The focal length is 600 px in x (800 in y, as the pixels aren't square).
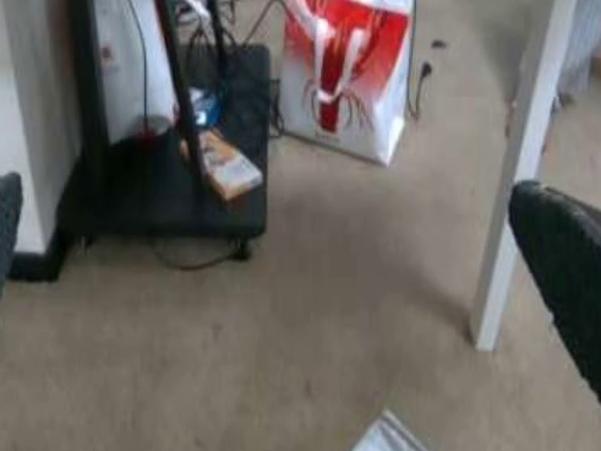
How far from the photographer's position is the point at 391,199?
4.591 ft

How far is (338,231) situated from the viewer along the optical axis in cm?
131.0

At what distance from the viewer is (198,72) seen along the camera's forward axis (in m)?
1.568

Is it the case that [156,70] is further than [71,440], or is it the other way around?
[156,70]

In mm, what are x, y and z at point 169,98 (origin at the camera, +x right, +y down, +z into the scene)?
(-284, -205, 1252)

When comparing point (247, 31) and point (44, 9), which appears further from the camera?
point (247, 31)

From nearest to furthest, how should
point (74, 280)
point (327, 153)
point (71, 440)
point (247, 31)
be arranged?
point (71, 440) < point (74, 280) < point (327, 153) < point (247, 31)

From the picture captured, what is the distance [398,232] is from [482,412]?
1.252 feet

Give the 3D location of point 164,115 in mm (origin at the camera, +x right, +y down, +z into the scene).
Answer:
(-297, -179, 1261)

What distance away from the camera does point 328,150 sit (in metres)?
1.522

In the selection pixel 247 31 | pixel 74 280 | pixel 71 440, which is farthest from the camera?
pixel 247 31

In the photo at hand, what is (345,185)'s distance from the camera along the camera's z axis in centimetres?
142.7

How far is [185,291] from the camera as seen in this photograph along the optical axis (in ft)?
3.761

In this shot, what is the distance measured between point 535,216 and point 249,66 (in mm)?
1562

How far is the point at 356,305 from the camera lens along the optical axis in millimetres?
1158

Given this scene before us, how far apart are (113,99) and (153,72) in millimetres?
96

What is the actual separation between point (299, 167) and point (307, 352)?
0.475 metres

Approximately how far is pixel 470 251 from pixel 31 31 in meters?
0.927

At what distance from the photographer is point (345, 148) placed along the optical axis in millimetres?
1507

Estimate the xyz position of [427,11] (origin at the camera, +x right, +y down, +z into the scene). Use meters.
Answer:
(0.452, -0.580, 2.187)

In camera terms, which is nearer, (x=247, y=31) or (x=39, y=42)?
(x=39, y=42)

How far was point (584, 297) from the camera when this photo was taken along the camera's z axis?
4.22 inches

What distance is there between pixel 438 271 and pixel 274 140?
1.676 ft
